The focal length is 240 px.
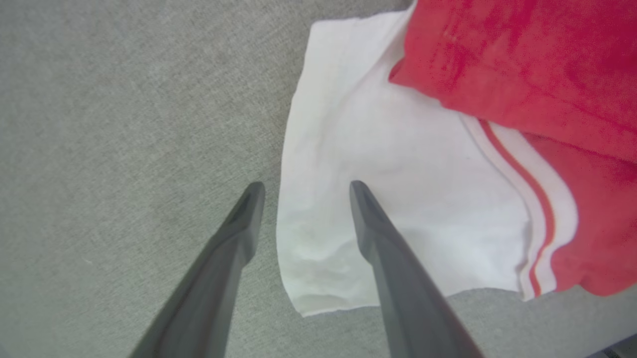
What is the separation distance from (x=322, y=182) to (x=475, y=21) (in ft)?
0.282

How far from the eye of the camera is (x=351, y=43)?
0.100 meters

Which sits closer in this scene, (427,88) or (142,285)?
(427,88)

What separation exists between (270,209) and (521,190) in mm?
117

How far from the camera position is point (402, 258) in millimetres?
72

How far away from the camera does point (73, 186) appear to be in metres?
0.136

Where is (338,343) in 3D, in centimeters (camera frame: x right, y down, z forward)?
(1.2, 10.0, 13.8)

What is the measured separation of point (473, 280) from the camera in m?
0.122

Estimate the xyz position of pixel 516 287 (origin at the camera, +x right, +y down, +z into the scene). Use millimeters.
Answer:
(103, 60, 121)

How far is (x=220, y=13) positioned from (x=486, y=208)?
0.152 meters

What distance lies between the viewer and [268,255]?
0.420 feet

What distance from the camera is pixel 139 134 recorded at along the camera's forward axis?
12.4 cm

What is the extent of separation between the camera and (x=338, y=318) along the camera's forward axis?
0.133 metres

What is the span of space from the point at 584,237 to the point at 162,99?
20.9cm

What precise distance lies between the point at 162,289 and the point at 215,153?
0.092 meters

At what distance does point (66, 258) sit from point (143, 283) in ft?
0.196

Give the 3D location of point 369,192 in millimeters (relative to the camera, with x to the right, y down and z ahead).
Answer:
(21, 9, 100)

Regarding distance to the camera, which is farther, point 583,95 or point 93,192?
point 93,192

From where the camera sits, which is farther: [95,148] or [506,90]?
[95,148]

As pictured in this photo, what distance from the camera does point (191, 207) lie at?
0.417 ft

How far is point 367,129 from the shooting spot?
0.109 m
